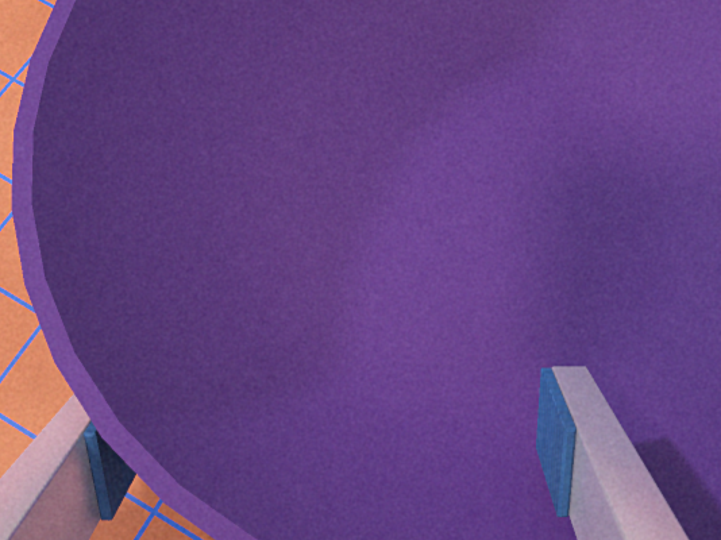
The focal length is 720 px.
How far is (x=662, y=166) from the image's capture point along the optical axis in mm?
144

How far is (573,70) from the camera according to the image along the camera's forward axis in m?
0.15

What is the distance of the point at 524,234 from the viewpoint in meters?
0.14

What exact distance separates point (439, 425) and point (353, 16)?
8.6 centimetres

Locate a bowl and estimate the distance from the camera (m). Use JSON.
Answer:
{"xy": [451, 226], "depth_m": 0.141}

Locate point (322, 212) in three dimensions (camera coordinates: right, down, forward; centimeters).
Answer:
(-0.8, -1.1, 14.1)

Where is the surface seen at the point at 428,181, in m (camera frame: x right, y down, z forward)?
(0.014, -0.018, 0.144)

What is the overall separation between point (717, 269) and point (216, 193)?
0.315 ft

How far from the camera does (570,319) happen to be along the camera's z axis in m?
0.14

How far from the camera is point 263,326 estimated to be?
131 millimetres

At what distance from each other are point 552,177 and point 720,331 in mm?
43

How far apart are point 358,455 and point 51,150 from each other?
70mm

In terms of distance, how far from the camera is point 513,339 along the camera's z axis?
0.441 feet

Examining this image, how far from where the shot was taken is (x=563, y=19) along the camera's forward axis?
5.98 inches

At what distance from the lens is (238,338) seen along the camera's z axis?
0.417ft
